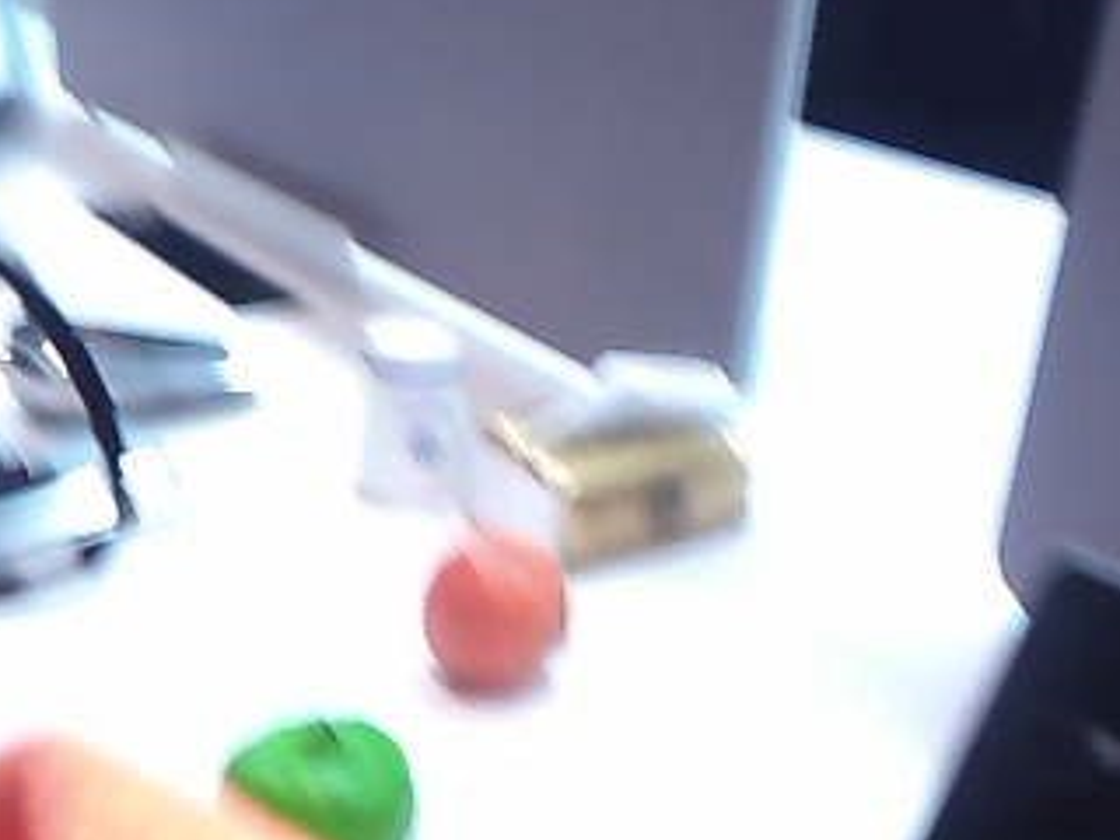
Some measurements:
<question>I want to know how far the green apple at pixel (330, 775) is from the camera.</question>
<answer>0.571 m</answer>
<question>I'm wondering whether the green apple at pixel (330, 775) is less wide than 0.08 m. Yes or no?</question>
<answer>Yes</answer>
